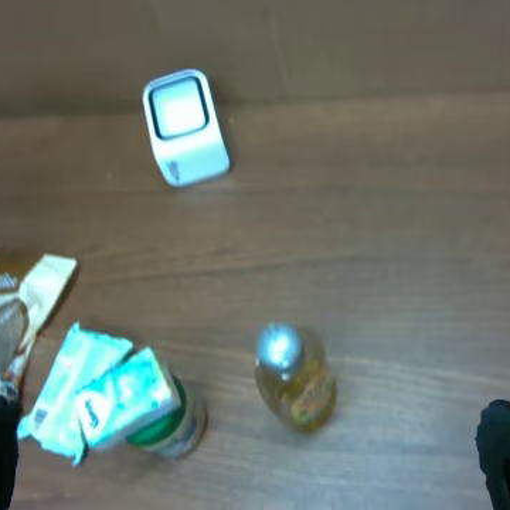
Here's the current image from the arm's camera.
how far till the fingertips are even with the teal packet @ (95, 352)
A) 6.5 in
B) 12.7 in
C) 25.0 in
B

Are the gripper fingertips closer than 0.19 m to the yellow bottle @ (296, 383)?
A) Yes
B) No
B

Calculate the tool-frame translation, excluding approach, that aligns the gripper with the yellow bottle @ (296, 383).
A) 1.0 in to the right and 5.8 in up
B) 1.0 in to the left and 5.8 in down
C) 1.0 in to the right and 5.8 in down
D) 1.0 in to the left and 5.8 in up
C

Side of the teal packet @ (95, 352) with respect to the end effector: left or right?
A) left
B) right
A

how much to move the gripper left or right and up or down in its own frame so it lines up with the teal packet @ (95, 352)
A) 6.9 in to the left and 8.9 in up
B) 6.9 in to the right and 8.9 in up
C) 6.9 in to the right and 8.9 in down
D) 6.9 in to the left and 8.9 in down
D

